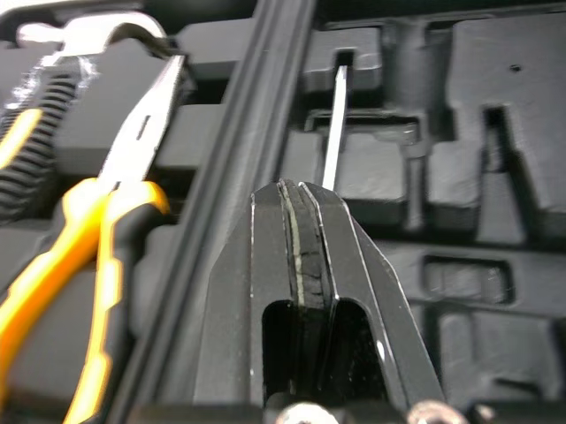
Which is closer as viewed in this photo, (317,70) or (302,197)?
(302,197)

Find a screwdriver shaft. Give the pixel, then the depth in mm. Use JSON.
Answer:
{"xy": [332, 132], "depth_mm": 126}

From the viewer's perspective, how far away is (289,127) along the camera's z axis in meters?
0.128

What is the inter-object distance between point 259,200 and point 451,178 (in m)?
0.065

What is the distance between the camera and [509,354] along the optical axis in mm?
88

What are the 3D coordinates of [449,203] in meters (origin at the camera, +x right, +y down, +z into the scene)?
(0.049, -0.002, 0.102)

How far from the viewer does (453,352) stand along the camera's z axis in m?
0.090

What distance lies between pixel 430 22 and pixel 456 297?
0.133 meters

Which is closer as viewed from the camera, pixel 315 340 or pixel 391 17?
pixel 315 340

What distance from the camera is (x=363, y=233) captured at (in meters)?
0.069

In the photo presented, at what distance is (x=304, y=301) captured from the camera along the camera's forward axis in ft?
0.191

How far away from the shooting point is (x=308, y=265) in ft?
0.205

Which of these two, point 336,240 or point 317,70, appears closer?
point 336,240

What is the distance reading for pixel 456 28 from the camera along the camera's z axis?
0.463ft

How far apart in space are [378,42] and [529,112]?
0.063 m

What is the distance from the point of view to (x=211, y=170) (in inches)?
4.49

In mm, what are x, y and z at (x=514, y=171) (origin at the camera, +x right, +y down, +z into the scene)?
(73, -13, 108)

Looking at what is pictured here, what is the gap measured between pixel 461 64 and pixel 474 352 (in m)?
0.102
